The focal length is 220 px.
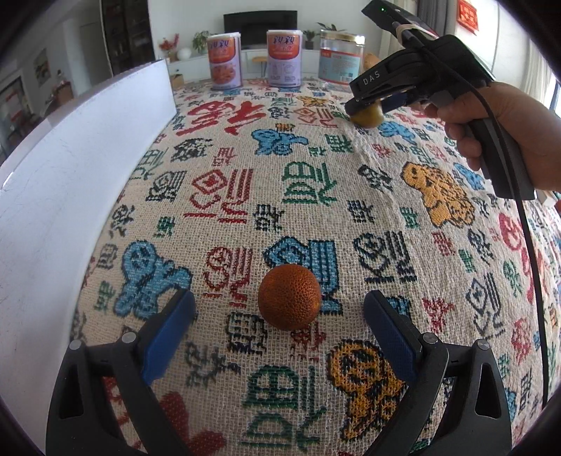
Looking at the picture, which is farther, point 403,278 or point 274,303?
point 403,278

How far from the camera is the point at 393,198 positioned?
158 mm

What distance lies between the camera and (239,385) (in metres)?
0.08

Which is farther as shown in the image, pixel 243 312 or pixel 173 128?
pixel 173 128

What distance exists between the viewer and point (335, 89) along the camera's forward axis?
337mm

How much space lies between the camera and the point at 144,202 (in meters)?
0.16

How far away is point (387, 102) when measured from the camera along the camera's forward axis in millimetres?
220

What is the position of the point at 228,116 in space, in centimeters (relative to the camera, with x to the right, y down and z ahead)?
(-6.5, -15.3, 25.2)

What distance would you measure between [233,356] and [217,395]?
23 mm

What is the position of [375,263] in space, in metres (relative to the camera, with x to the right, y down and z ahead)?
(0.061, 0.020, 0.124)

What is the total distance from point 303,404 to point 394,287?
0.08 metres

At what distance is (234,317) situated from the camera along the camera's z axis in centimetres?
10.6

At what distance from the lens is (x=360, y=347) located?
9.5 centimetres

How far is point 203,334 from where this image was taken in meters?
0.10

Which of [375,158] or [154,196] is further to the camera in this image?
[375,158]

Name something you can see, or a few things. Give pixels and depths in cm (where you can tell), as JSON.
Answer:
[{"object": "patterned tablecloth", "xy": [315, 182], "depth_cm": 16.8}, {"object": "white box", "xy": [70, 168]}, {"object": "bumpy orange fruit", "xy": [289, 296], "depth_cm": 8.5}]

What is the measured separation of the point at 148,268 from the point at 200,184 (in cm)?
8.1

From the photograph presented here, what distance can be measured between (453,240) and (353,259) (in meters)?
0.10
